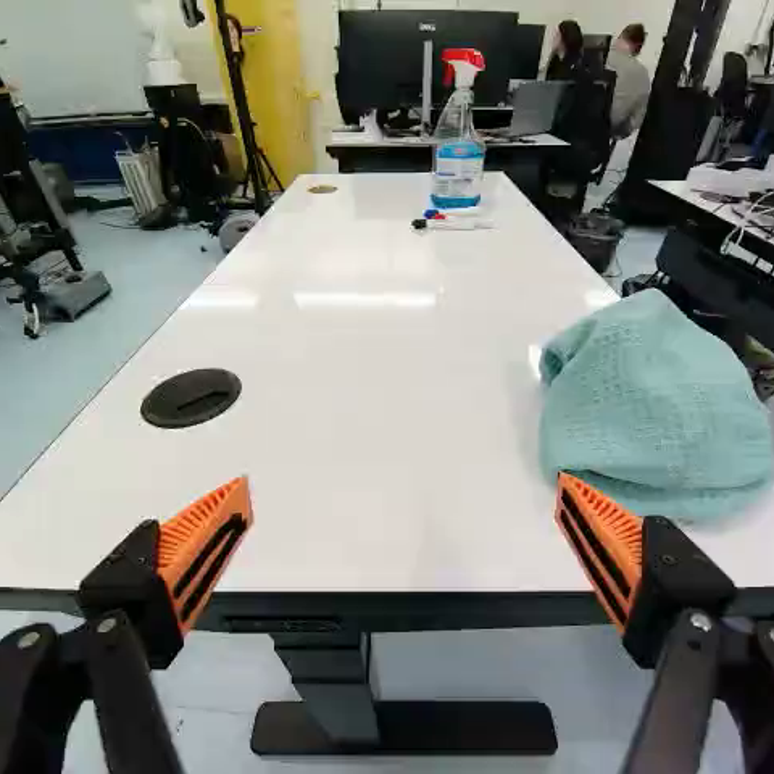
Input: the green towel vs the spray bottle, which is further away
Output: The spray bottle
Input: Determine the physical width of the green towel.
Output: 16.5 cm
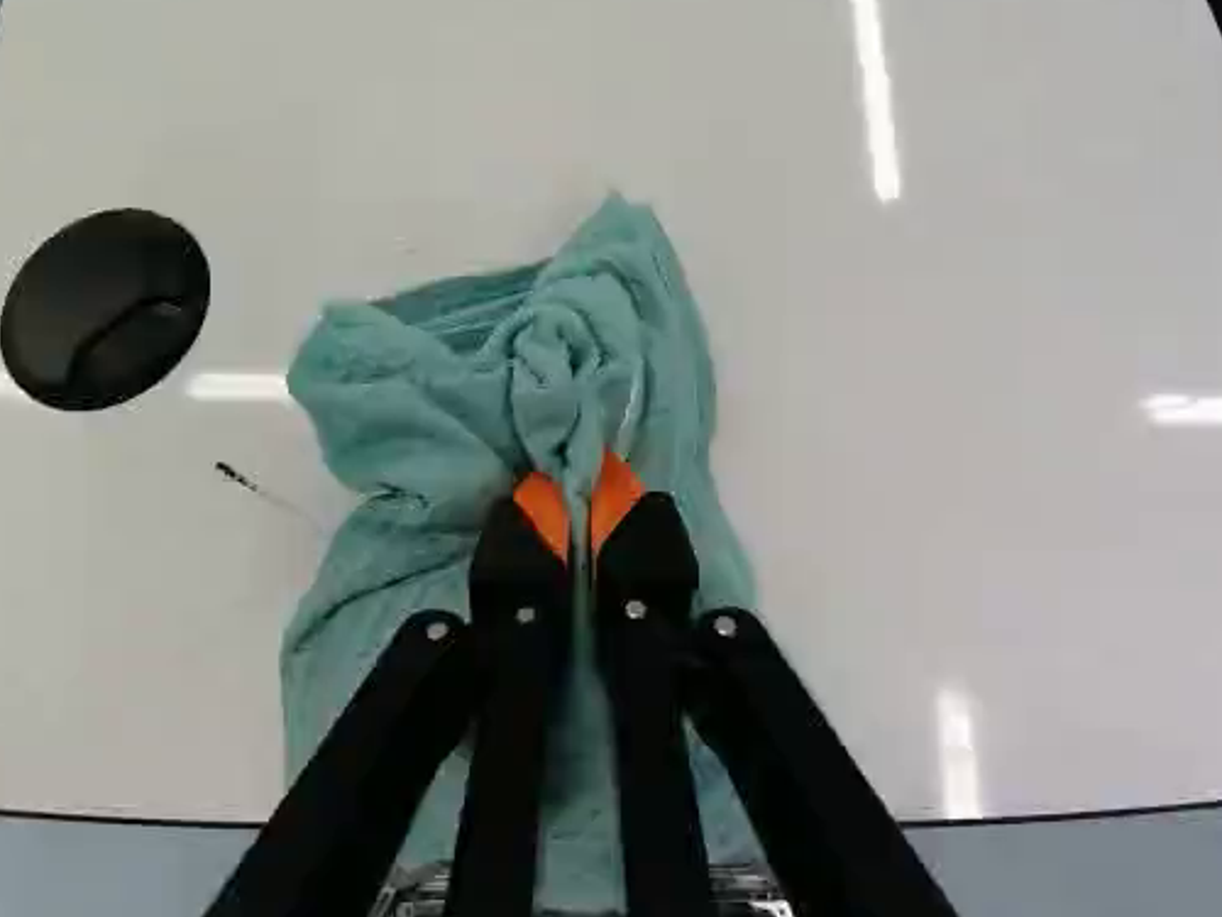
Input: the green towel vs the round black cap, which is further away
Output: The round black cap
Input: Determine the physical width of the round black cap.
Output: 9.1 cm
